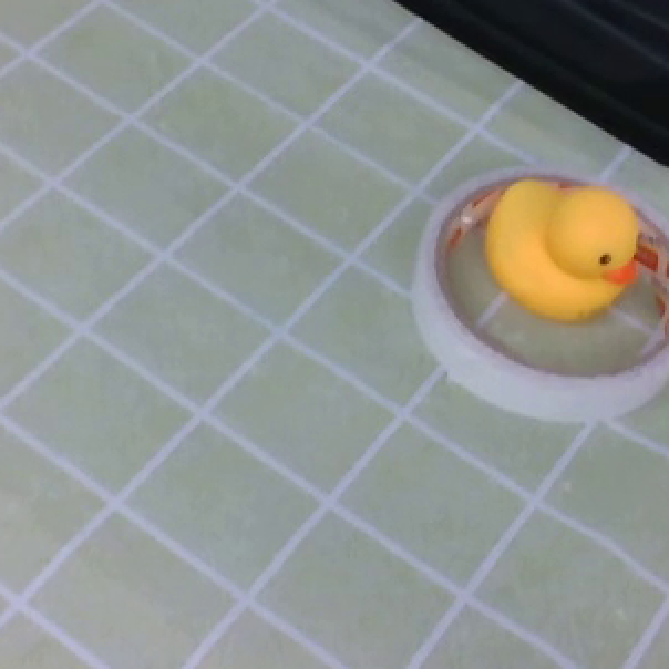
**Question:** Suppose a fan blew on the yellow rubber duck from the side that faces the centre of the picture. Which way would it get pushed, right or left?
**Answer:** Right

**Question:** Which direction of camera yaw, left or right, would bring the yellow rubber duck closer to the middle of the image?
**Answer:** Right

